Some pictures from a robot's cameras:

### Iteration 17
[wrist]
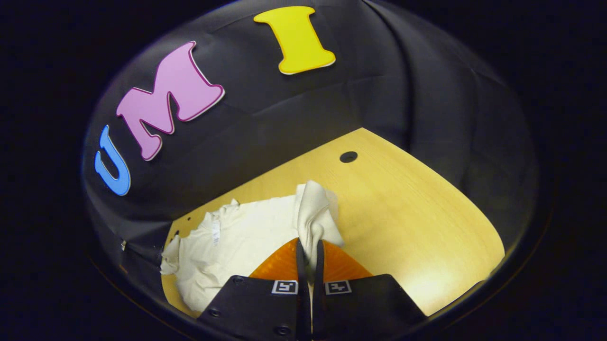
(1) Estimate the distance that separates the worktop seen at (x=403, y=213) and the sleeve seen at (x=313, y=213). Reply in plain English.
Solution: ~19 cm

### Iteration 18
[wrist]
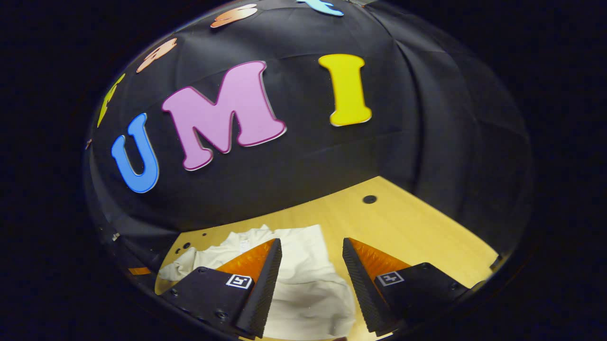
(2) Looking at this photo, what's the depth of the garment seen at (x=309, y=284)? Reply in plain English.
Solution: I'd say 23 cm.
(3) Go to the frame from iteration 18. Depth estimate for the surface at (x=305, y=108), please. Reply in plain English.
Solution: Its depth is about 42 cm.

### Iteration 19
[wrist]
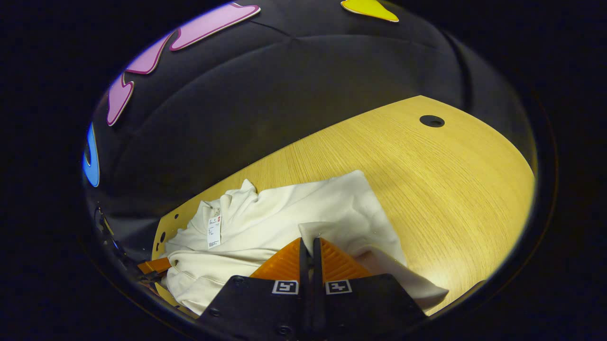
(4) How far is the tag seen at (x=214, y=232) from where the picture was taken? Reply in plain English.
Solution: Looks like 22 cm.
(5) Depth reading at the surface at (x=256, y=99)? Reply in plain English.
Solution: Estimated at 22 cm.
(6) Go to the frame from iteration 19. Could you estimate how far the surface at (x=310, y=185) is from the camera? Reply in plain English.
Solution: Looks like 21 cm.
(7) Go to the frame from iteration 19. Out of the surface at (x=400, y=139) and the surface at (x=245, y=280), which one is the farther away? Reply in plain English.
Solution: The surface at (x=400, y=139) lies farther out.
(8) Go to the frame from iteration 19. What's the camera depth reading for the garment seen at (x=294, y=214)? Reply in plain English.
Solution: I'd say 18 cm.
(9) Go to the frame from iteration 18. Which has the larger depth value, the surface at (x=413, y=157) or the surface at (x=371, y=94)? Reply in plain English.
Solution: The more distant is the surface at (x=413, y=157).
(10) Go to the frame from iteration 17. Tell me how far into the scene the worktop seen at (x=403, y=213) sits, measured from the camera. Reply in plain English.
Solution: It's roughly 22 cm from the lens.
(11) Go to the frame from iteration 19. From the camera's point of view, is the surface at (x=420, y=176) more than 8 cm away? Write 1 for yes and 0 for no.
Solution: 1
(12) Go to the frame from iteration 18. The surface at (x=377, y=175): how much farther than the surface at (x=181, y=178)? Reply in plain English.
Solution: Looks like 24 cm.
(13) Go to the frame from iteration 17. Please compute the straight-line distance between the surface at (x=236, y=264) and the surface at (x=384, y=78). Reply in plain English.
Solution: 72 cm
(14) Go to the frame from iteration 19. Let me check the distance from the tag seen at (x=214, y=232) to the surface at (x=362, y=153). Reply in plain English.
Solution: Close to 29 cm.
